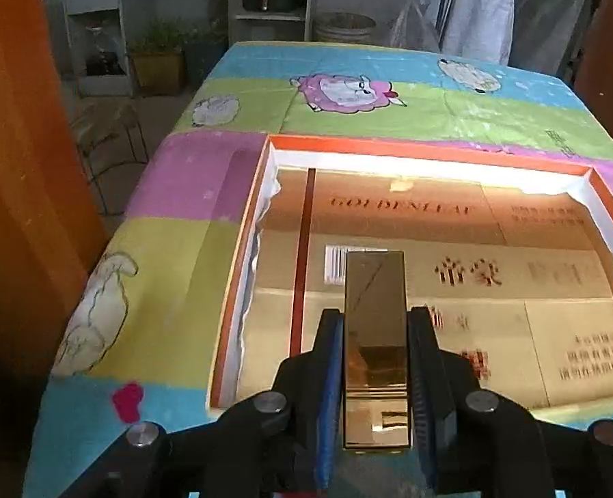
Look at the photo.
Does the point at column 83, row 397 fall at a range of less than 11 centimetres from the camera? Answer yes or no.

No.

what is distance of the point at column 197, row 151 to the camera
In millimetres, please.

368 millimetres.

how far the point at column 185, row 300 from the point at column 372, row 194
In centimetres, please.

16.6 centimetres.

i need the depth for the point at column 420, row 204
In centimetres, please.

32.2 centimetres.

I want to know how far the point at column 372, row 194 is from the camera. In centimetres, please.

33.0 centimetres.

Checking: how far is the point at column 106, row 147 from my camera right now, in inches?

57.7 inches.

